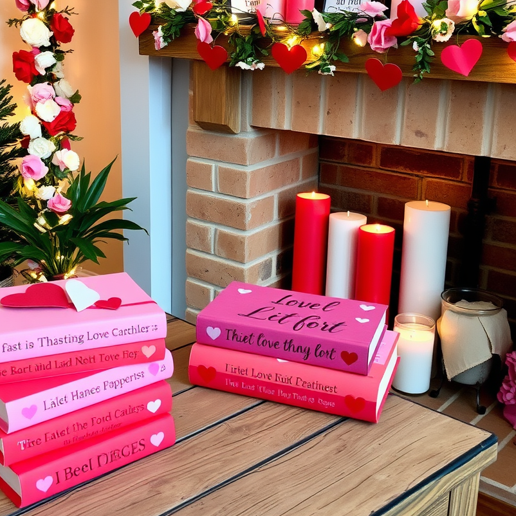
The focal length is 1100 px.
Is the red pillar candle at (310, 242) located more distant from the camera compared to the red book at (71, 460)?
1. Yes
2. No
1. Yes
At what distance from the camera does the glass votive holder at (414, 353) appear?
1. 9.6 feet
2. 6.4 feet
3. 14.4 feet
2. 6.4 feet
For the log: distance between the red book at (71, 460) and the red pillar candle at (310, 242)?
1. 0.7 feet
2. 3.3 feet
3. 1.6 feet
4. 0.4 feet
2. 3.3 feet
